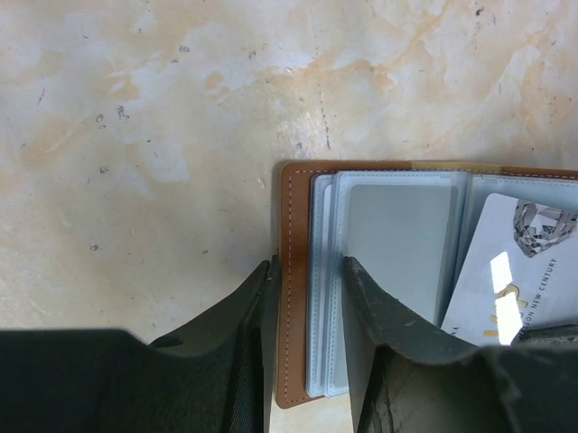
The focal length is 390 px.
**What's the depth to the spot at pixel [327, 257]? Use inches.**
5.9 inches

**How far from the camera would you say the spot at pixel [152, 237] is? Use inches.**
5.4 inches

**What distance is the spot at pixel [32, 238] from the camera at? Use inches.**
5.0 inches

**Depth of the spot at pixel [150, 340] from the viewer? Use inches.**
5.7 inches

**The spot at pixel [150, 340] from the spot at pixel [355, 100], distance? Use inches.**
4.7 inches

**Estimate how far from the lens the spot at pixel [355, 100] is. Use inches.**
5.9 inches

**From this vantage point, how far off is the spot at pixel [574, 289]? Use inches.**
5.9 inches

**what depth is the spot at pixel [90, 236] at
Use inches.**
5.2 inches

